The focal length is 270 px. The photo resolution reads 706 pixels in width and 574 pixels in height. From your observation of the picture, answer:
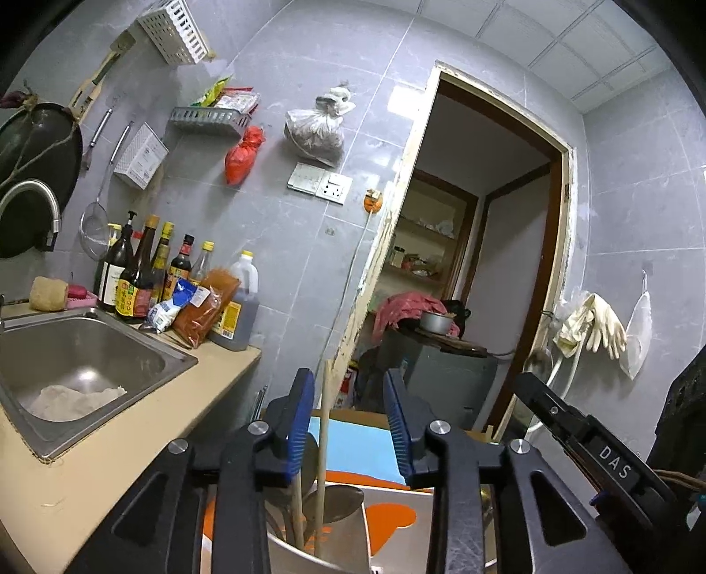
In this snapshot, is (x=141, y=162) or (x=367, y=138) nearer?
(x=141, y=162)

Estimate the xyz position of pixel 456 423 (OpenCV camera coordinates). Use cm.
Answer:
(55.2, 59.1, 122.5)

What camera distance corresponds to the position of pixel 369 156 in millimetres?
721

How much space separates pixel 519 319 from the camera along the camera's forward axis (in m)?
1.222

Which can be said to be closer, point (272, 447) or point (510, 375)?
point (272, 447)

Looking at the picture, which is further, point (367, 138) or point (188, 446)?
point (367, 138)

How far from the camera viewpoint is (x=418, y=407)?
90 mm

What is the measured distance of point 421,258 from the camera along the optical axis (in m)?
2.124

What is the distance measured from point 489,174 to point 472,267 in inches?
29.33

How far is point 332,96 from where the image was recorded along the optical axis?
0.606 meters

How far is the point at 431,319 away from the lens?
1492 mm

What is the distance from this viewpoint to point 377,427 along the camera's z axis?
0.466 meters

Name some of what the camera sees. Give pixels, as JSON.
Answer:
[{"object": "shiny metal cup", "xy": [339, 530]}, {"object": "thin wooden chopstick", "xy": [324, 445]}]

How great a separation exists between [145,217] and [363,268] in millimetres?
710

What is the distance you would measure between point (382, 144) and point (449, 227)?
4.991ft

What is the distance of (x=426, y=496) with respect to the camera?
152 millimetres

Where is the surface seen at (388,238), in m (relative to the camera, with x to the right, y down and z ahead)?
(0.113, -0.201, 0.765)

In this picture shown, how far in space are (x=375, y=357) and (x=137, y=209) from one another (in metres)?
1.470
